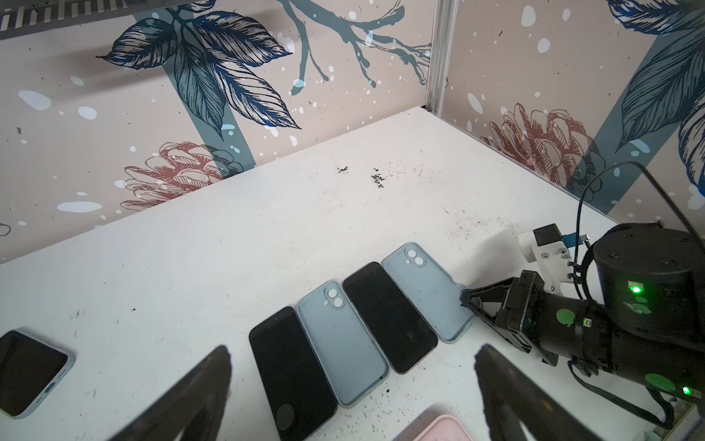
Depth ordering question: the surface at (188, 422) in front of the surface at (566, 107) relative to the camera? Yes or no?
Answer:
Yes.
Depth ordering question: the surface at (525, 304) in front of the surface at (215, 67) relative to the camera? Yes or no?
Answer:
Yes.
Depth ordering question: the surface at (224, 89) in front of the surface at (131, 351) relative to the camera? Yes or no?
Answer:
No.
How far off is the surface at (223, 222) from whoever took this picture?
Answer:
Roughly 523 millimeters.
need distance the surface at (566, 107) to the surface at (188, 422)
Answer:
Roughly 672 millimeters.
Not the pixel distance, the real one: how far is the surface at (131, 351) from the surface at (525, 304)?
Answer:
Roughly 526 millimeters.
